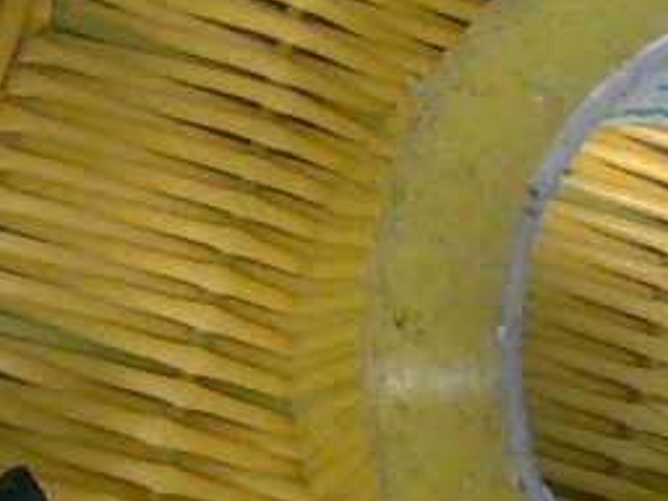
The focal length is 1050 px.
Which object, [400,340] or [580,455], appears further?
[580,455]

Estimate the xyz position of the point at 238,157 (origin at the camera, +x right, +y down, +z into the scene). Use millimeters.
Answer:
(-14, -13, 152)

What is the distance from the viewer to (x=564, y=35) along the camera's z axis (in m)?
0.112

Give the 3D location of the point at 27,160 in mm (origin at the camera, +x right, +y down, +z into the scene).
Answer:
(-42, -12, 146)

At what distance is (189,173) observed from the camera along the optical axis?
15.2cm

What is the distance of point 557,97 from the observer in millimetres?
110

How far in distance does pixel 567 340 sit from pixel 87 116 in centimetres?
7.9

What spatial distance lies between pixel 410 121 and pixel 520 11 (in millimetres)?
17

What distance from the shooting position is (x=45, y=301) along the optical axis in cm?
14.4

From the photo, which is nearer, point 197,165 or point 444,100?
point 444,100

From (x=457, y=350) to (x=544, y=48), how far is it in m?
0.034

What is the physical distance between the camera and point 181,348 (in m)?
0.146

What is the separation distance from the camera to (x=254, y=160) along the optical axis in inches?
5.99

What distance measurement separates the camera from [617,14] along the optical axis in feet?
0.372

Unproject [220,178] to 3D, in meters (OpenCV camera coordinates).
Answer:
(-0.016, -0.010, 0.153)

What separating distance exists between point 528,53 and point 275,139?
5.2cm

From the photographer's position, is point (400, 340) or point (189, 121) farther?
point (189, 121)

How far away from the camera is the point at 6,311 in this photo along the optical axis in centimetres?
14.4

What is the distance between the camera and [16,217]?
0.147m

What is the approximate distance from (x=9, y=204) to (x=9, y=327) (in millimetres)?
17

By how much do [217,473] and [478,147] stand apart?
0.066 metres
